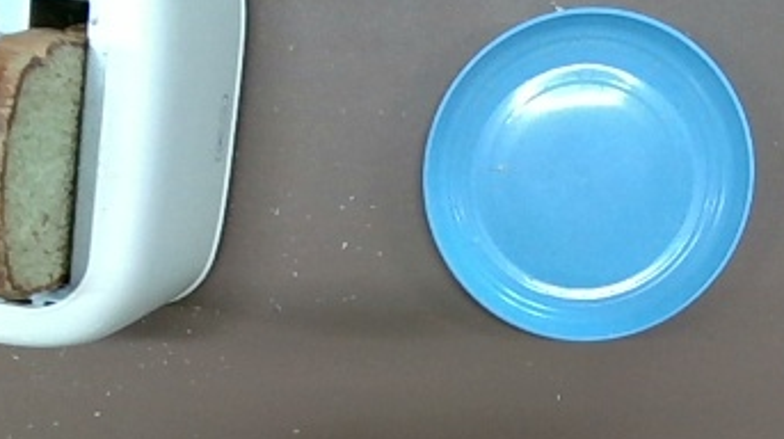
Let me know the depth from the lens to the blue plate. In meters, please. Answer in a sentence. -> Its depth is about 0.546 meters.
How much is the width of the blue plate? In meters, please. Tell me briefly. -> Looks like 0.197 meters.
